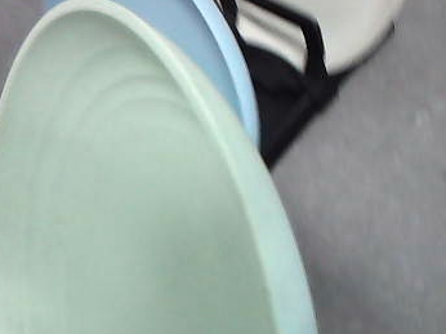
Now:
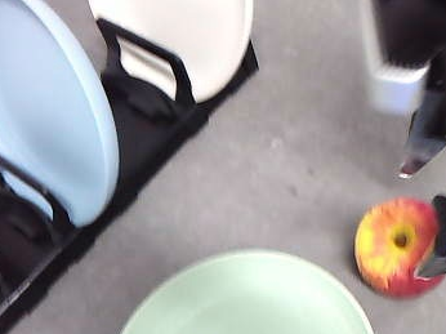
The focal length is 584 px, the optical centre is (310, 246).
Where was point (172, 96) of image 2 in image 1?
[299, 66]
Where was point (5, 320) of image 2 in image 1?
hidden
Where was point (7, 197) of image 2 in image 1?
hidden
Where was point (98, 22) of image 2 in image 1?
out of view
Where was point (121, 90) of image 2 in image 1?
hidden
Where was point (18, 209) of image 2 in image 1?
hidden
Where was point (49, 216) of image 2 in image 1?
hidden
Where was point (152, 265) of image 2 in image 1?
hidden
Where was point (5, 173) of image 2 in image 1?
hidden
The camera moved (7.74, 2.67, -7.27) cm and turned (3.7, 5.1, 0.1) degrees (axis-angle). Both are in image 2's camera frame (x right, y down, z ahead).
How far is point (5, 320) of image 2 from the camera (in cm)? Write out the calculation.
Match in image 1: hidden, so can't triangulate
Estimated depth ≈ 48.5 cm
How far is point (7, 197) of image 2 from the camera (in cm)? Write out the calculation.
Match in image 1: hidden, so can't triangulate
Estimated depth ≈ 52.9 cm
